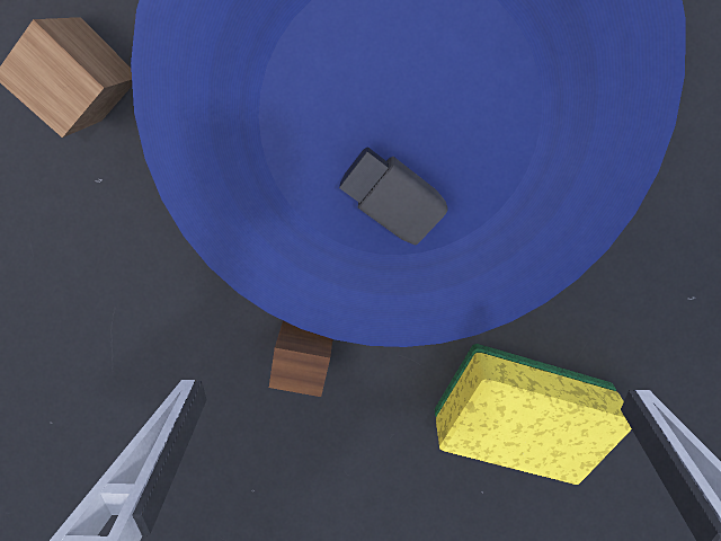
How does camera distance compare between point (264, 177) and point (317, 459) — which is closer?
point (264, 177)

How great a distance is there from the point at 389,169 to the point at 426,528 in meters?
0.28

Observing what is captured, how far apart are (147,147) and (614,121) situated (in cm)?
17.8

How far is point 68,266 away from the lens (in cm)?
22.7

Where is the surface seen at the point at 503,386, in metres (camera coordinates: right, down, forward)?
(0.069, 0.056, 0.219)

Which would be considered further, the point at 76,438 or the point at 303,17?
the point at 76,438

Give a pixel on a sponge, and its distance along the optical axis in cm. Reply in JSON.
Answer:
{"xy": [528, 415], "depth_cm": 22.7}

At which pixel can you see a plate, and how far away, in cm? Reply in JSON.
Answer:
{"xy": [427, 95], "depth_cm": 17.5}

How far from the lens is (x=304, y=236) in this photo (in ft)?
0.68

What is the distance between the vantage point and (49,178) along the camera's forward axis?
20.3 centimetres

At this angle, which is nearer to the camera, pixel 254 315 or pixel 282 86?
pixel 282 86

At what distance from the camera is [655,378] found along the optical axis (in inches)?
9.83

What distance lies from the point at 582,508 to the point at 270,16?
352 millimetres

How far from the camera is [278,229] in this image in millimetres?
203

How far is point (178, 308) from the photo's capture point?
0.24m

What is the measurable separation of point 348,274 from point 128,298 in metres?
0.12

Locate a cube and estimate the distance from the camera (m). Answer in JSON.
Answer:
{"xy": [65, 73], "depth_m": 0.154}

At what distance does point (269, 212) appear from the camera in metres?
0.20

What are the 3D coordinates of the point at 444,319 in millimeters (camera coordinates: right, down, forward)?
(40, 23, 214)

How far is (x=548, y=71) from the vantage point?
16.8cm

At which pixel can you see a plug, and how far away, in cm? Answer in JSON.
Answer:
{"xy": [393, 196], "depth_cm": 18.0}

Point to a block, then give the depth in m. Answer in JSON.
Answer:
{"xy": [300, 361], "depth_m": 0.217}
